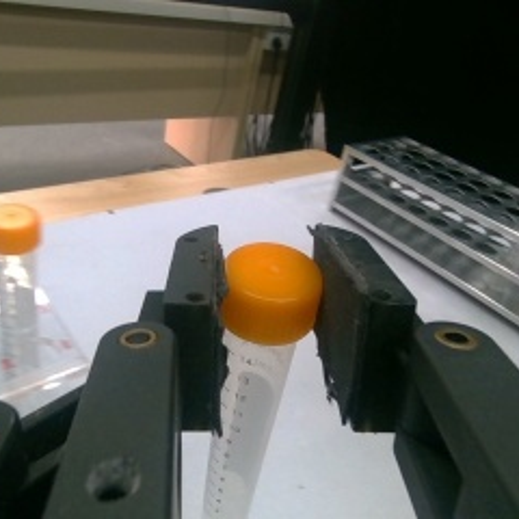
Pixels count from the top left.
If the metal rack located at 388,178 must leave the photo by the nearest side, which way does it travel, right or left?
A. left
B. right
B
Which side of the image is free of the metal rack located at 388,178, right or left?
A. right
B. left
B
